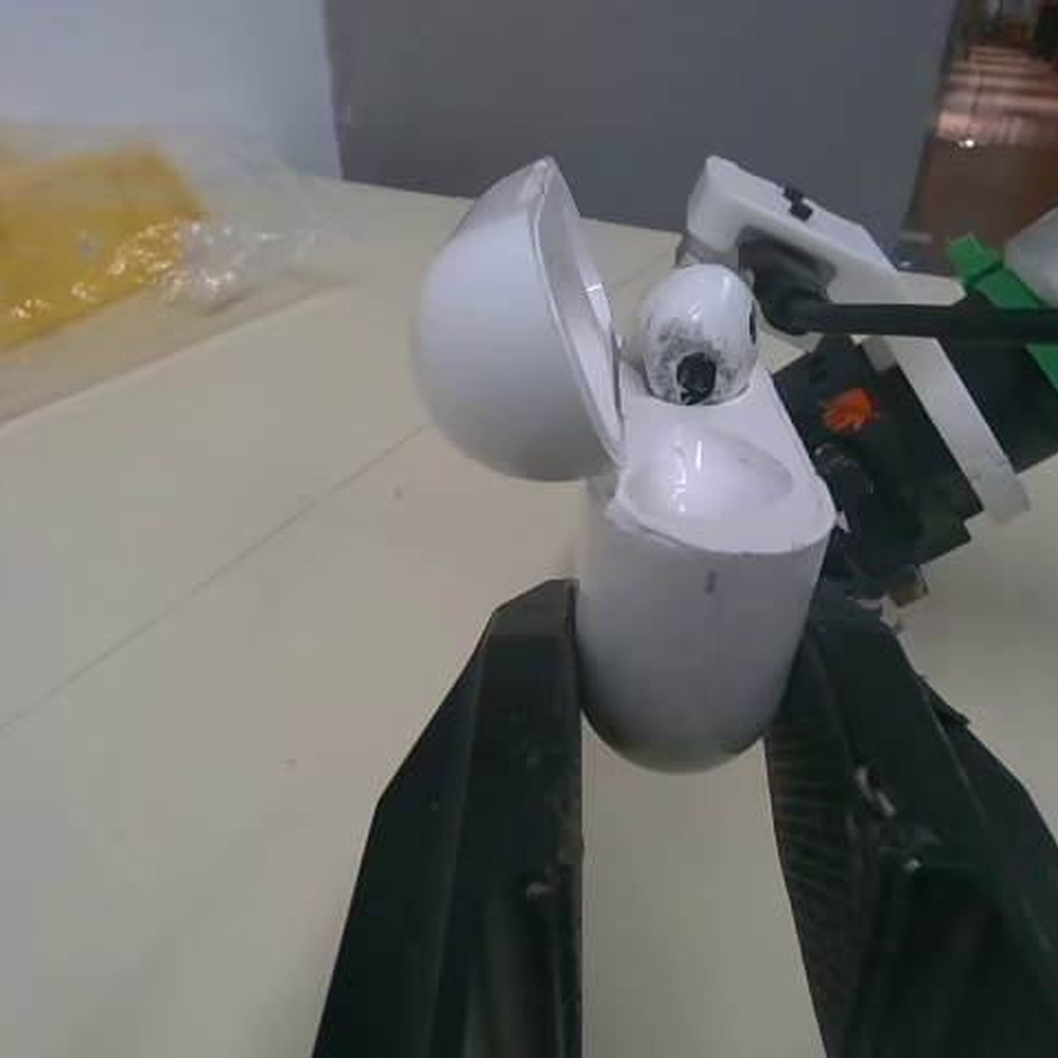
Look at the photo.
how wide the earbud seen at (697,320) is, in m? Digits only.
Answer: 0.011
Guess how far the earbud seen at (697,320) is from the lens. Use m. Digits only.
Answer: 0.079
